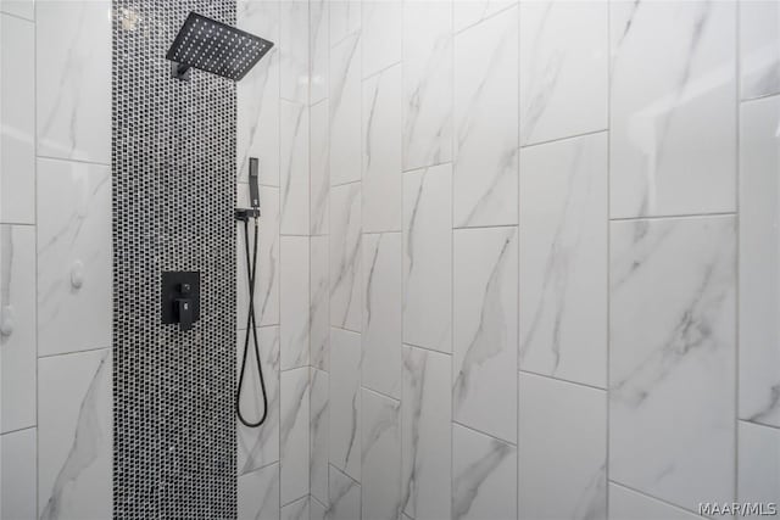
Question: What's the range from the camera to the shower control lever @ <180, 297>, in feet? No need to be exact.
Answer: About 5 ft.

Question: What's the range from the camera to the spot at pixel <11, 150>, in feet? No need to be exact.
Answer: About 4 ft.

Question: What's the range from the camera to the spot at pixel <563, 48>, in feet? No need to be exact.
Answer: About 4 ft.

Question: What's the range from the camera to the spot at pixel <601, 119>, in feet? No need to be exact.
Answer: About 3 ft.

